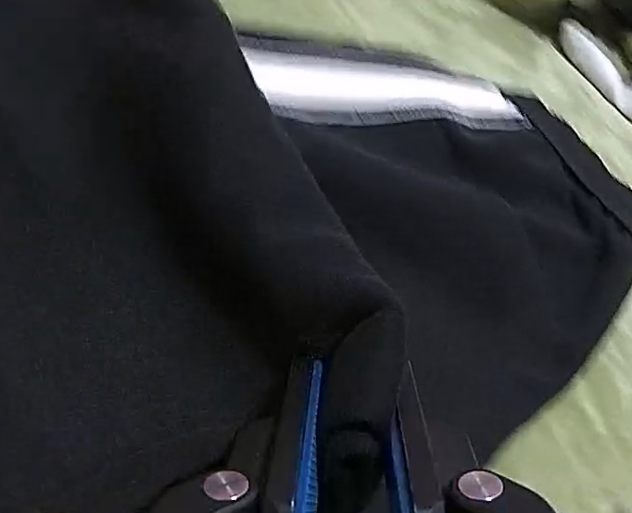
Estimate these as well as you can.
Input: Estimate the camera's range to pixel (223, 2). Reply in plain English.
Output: 372 millimeters from the camera.
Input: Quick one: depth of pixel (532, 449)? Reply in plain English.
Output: Looks like 258 millimeters.
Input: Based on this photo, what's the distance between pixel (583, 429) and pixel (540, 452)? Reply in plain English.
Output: About 42 millimeters apart.
